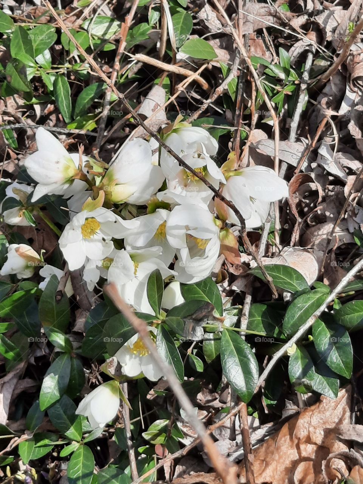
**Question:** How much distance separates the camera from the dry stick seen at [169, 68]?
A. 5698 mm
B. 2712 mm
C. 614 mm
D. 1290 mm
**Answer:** C

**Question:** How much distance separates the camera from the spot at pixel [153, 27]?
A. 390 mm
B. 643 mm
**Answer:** B

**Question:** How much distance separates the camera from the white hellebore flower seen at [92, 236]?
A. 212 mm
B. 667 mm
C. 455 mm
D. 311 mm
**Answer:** C

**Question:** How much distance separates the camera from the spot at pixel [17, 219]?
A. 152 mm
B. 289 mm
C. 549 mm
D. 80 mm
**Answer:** C

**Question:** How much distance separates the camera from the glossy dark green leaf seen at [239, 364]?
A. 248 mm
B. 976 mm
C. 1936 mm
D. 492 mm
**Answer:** D

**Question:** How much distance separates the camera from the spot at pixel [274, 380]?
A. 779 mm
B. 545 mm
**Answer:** B

